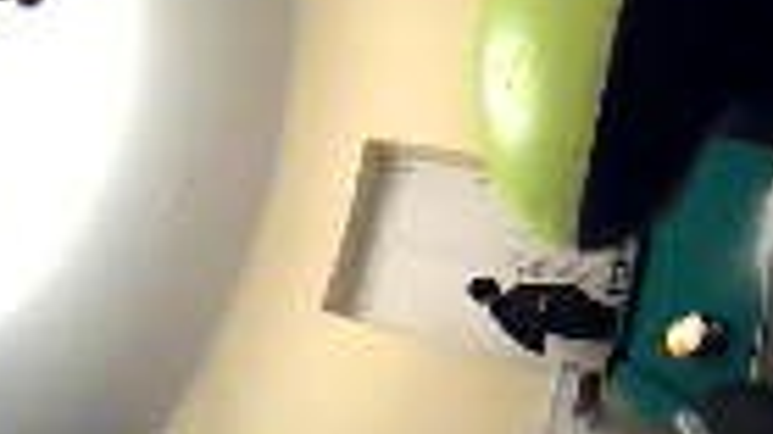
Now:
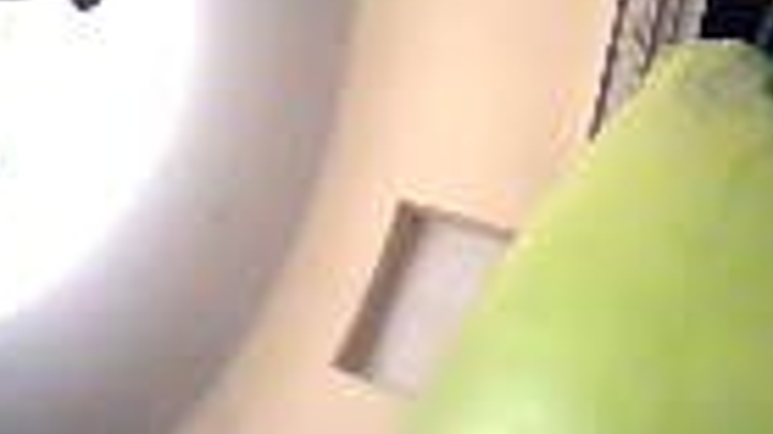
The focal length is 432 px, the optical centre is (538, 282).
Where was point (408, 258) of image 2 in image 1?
[380, 199]
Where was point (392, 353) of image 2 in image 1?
[381, 291]
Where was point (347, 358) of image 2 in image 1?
[338, 302]
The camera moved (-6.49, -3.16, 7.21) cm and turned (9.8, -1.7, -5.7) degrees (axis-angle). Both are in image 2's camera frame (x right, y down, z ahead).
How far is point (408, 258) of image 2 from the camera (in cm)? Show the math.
Match in image 1: (380, 199)
Lens distortion: small
Corrected for the turn = (380, 199) rotated by (-9.8, 1.7, 5.7) degrees = (403, 260)
Parallax in x = 403 - 408 = -5 px, too small to triangulate
Depth ≈ 369.2 cm
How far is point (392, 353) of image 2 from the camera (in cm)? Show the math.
Match in image 1: (381, 291)
Lens distortion: small
Corrected for the turn = (381, 291) rotated by (-9.8, 1.7, 5.7) degrees = (389, 350)
Parallax in x = 389 - 392 = -3 px, too small to triangulate
Depth ≈ 340.2 cm
